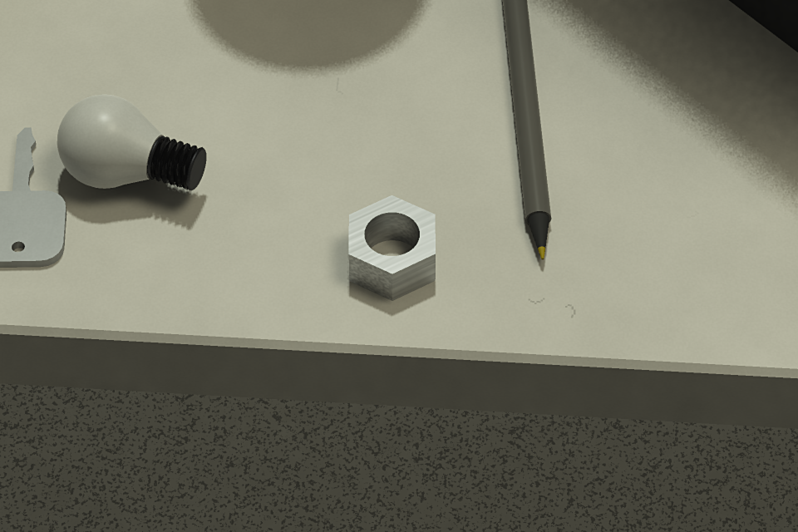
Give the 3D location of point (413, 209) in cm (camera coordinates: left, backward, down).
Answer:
(-0.4, -81.5, -1.7)

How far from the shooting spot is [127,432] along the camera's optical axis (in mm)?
1746

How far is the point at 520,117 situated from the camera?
2.775 feet

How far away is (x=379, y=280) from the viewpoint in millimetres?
807

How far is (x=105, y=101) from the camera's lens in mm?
823

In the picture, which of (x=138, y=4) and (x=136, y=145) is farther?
(x=138, y=4)

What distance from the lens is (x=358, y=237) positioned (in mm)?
809

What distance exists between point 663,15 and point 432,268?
0.432 ft

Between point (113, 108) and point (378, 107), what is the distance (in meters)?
0.09

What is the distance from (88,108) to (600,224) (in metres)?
0.16

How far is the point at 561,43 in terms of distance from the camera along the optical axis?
0.87m

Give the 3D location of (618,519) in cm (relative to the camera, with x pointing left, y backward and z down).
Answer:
(-13.7, -170.6, 15.9)

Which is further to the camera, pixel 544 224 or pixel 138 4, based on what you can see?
pixel 138 4

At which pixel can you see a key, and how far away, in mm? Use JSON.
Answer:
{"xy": [30, 215], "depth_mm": 828}

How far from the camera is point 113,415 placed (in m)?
1.75

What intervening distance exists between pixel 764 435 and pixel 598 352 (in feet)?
3.16

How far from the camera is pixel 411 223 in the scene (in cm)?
81.5
